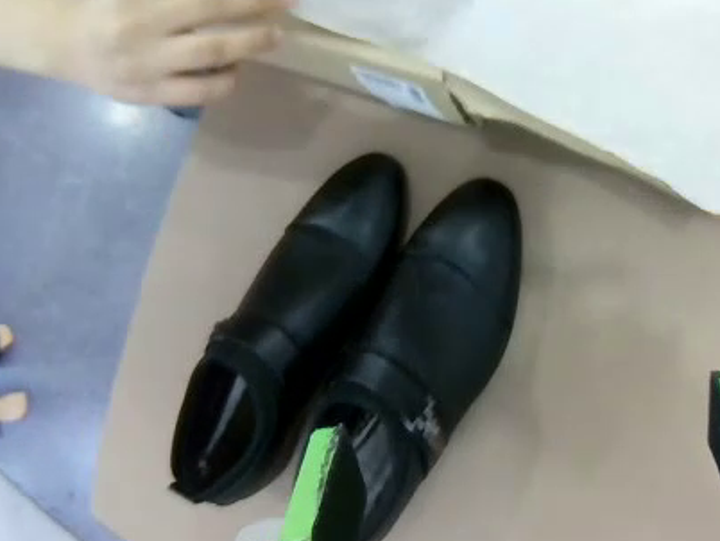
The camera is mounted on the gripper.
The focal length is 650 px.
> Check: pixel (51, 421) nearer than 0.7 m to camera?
no
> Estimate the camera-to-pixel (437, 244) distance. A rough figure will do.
0.4 m
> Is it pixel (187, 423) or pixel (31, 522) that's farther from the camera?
pixel (31, 522)
